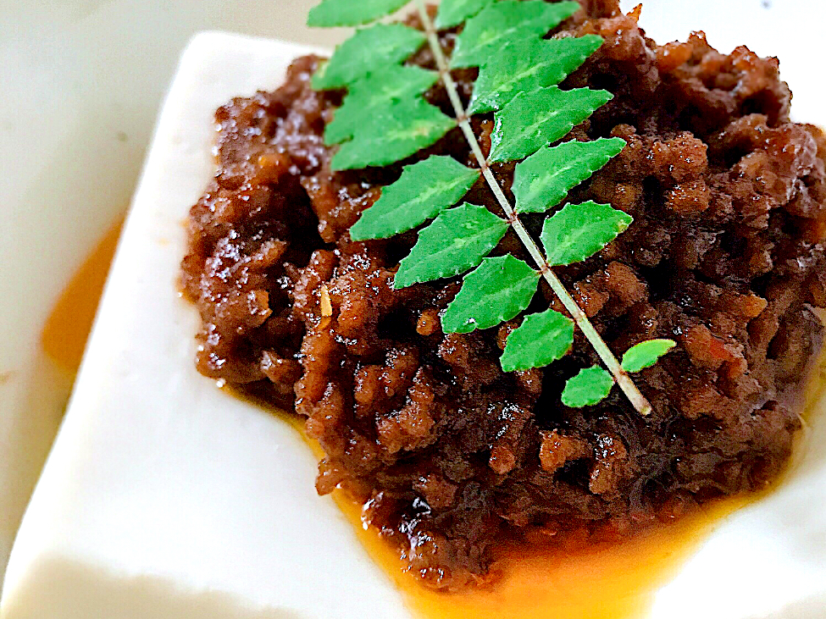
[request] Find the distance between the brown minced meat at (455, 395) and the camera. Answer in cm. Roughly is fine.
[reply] ~20 centimeters.
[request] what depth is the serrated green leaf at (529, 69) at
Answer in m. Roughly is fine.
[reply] ~0.20 meters.
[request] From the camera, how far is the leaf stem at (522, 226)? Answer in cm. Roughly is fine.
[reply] ~20 centimeters.
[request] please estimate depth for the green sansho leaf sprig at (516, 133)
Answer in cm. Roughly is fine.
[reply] ~20 centimeters.
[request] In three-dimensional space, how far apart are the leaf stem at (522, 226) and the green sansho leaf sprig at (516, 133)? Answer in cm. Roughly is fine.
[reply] ~1 centimeter.
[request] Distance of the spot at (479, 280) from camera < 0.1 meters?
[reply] No.
